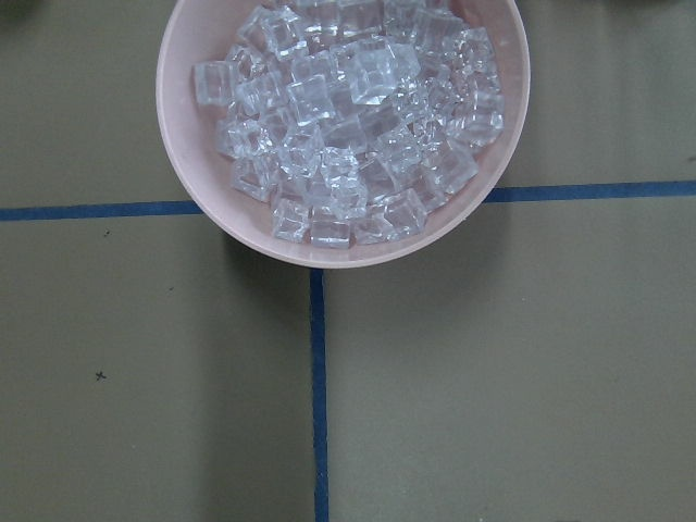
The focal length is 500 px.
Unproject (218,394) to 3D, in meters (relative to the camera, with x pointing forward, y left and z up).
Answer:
(0.373, 0.097, -0.100)

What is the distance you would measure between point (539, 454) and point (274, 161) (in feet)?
0.888

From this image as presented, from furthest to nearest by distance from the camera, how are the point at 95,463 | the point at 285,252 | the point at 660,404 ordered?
the point at 95,463
the point at 660,404
the point at 285,252

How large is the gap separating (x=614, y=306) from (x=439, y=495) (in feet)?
0.597

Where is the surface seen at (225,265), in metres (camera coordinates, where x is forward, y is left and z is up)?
(0.375, 0.092, -0.005)

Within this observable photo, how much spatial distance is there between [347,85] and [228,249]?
0.151 m

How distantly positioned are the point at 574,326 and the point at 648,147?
13.6 cm

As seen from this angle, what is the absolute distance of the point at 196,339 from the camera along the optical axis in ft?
1.232

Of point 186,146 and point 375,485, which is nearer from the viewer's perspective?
point 186,146

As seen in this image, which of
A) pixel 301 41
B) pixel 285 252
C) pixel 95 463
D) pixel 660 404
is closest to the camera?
pixel 285 252

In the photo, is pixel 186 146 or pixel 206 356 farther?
pixel 206 356

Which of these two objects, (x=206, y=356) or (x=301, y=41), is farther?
(x=206, y=356)

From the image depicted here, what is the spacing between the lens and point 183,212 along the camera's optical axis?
379 millimetres

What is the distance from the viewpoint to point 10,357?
0.388 meters

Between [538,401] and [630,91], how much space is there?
0.228 m

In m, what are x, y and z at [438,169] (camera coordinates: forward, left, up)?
(0.306, -0.054, 0.055)

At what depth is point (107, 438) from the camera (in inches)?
14.94

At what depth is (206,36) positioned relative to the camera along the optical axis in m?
0.306

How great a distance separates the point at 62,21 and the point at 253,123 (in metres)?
0.206

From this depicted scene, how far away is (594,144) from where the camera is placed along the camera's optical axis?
355 mm

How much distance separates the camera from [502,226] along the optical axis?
359 millimetres

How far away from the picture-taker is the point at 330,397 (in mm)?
366

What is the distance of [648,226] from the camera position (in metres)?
0.351
